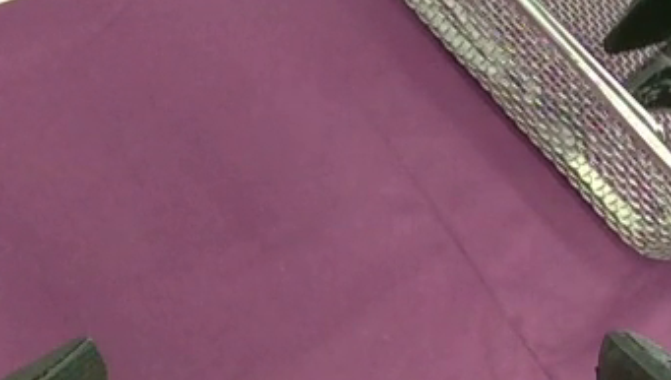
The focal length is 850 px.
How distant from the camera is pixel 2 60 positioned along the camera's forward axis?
371 millimetres

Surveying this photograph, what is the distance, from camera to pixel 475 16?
43.7 centimetres

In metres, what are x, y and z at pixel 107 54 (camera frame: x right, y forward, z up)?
(-0.103, 0.392, 0.061)

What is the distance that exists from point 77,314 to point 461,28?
9.50 inches

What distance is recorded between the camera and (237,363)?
0.35 meters

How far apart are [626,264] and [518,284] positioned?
75 millimetres

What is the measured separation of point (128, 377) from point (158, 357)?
0.01 m

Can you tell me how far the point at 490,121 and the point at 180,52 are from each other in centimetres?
16.9

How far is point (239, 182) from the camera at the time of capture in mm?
389

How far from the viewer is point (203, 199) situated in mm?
379

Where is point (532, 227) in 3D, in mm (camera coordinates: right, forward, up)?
(103, 442, -20)

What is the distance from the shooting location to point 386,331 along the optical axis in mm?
385

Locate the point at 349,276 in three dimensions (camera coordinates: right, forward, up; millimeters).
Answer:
(6, 390, -40)

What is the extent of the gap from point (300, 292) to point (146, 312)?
69 millimetres

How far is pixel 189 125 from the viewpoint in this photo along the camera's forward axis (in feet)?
1.28

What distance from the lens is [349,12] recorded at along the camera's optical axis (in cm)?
45.6

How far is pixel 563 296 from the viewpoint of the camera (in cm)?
43.1
